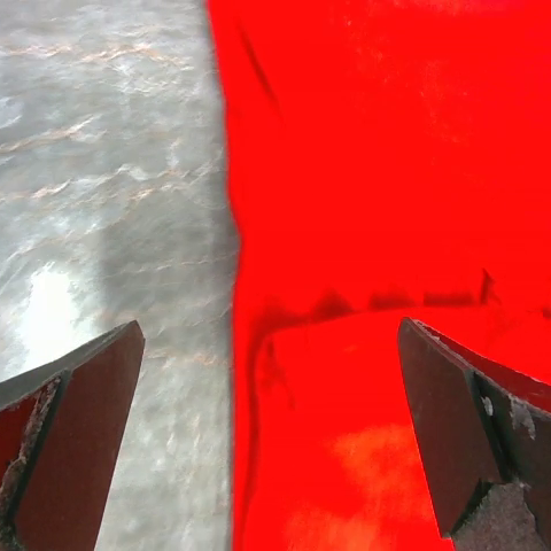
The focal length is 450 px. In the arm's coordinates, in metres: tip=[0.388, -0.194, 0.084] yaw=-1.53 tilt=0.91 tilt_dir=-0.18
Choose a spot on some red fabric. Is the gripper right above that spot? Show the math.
Red fabric: at (432, 160)
Where the gripper would land: (231, 316)
Error right in the picture ≈ 0.100 m
Error up in the picture ≈ 0.078 m
Picture right, in the arm's axes = (cos(yaw), sin(yaw)) = (cos(-1.53), sin(-1.53)) = (0.041, -0.999)
Picture up, in the arm's axes = (-sin(yaw), cos(yaw)) = (0.999, 0.041)
Move = error right · picture right + error up · picture up = 0.100 · (0.041, -0.999) + 0.078 · (0.999, 0.041) = (0.082, -0.097) m
Target = tip + move = (0.388, -0.194) + (0.082, -0.097) = (0.470, -0.291) m
Distance to move = √(0.082² + (-0.097)²) = 0.127 m
Lined up (within 0.02 m)? 0.127 ≥ 0.02, so no
